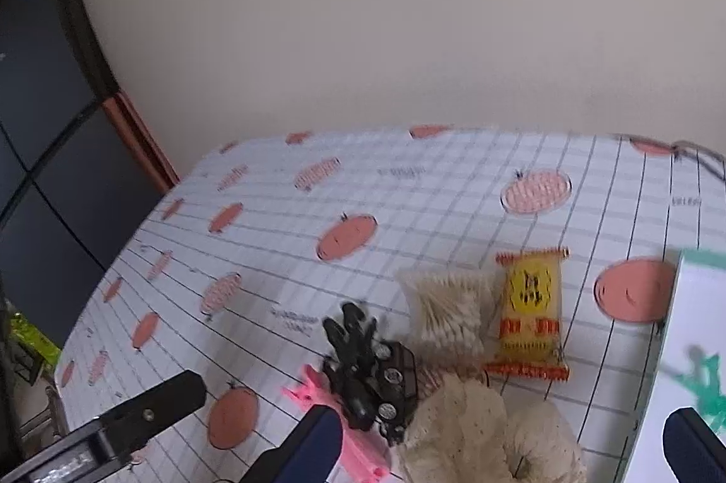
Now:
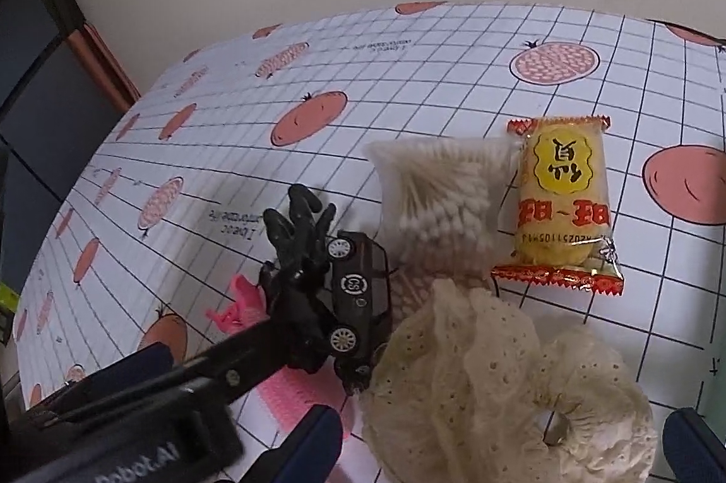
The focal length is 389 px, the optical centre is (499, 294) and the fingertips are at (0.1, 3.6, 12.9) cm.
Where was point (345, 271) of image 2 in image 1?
[386, 366]
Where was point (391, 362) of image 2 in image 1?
[417, 426]
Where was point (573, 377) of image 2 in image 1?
[530, 433]
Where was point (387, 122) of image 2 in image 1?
[409, 248]
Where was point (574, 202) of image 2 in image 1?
[535, 319]
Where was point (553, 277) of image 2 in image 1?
[522, 370]
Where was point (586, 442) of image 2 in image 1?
[540, 474]
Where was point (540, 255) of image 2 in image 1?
[513, 356]
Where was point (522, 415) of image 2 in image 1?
[494, 454]
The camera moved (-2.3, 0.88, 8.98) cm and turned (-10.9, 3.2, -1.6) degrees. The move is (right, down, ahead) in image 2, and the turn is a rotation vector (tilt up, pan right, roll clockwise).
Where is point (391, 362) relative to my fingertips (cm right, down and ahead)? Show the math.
Same point in image 1: (417, 426)
Lens distortion: too large to triangulate
Depth ≈ 14.7 cm
Right of the camera ≈ -4.2 cm
Down from the camera ≈ 2.7 cm
From the fingertips = (right, down, depth) − fingertips = (-4.2, 2.7, 14.7) − (0.1, 3.6, 12.9) = (-4.3, -0.9, 1.8) cm
Between the fingers? no
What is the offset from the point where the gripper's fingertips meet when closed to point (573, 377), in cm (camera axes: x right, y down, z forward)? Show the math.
Same point in image 1: (530, 433)
Lens distortion: small
With the camera's turn undone = (530, 433) rotated by (10.9, -3.2, 1.6) degrees = (505, 354)
Shift in x = 505 − 573 = -68 px
Pixels from centre = 505 − 499 = 6 px
Depth = (focal length × move right − pixels from centre × move ahead) ÷ shift = (389 × (-2.3) − 6 × 8.98) ÷ (-68) = (-894.7 − 53.88) ÷ (-68) = -948.58 ÷ (-68) = 13.9 cm
Right of the camera ≈ 2.8 cm
Down from the camera ≈ 3.1 cm
From the fingertips = (right, down, depth) − fingertips = (2.8, 3.1, 13.9) − (0.1, 3.6, 12.9) = (2.7, -0.5, 1.0) cm
Between the fingers? maybe
